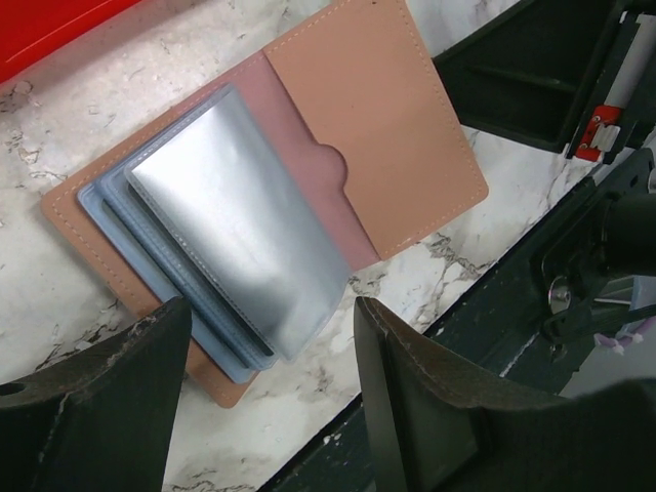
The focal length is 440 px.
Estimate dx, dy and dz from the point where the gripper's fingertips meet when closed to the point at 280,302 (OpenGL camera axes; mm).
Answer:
(0, -1, -21)

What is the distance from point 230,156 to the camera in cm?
15.7

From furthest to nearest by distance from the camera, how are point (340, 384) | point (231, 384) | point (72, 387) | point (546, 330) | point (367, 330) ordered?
1. point (546, 330)
2. point (340, 384)
3. point (231, 384)
4. point (367, 330)
5. point (72, 387)

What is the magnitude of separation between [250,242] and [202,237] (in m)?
0.019

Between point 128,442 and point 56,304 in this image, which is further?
point 56,304

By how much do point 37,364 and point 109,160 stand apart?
0.072 meters

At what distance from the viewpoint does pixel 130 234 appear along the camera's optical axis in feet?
0.465

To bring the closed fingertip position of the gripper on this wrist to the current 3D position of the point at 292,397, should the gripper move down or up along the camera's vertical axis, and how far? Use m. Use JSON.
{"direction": "down", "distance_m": 0.049}

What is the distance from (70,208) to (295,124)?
0.088 m

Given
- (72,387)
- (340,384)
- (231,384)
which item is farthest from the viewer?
(340,384)

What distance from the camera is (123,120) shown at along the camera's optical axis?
0.496 ft

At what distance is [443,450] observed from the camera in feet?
0.219

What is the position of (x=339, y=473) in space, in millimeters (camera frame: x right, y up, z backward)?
(6, -115, -224)

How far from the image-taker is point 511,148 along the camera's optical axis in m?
0.296

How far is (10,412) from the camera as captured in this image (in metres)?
0.050

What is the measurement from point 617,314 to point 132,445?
1.302ft

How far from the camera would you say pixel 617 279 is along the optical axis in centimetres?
36.9

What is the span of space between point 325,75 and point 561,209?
0.244 meters

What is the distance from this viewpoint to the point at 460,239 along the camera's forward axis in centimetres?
26.9

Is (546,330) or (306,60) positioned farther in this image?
(546,330)

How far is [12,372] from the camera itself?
0.134 meters

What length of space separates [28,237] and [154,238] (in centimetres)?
4.0

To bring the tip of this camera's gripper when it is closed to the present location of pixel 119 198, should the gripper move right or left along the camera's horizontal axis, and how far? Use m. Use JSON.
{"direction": "left", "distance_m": 0.048}

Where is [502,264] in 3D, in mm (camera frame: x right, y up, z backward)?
(114, -13, -300)

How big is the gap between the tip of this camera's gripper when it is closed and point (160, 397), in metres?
0.050

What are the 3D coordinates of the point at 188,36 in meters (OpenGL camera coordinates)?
(-0.053, 0.079, -0.163)
